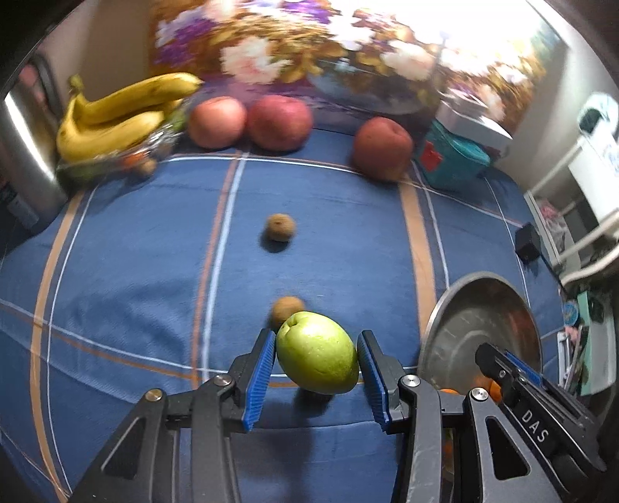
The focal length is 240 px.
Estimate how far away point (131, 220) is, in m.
0.19
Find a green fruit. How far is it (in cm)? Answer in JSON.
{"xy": [316, 358], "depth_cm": 10.0}
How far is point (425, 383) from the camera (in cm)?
7.1
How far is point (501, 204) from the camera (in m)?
0.34
